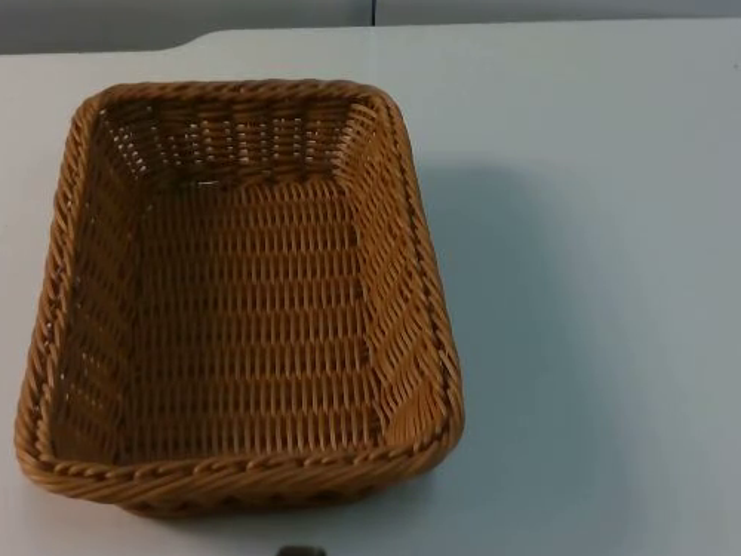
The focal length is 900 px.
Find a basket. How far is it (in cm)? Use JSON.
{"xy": [242, 347], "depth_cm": 50.2}
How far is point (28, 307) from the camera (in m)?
0.531
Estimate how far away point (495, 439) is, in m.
0.471
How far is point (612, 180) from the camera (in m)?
0.613
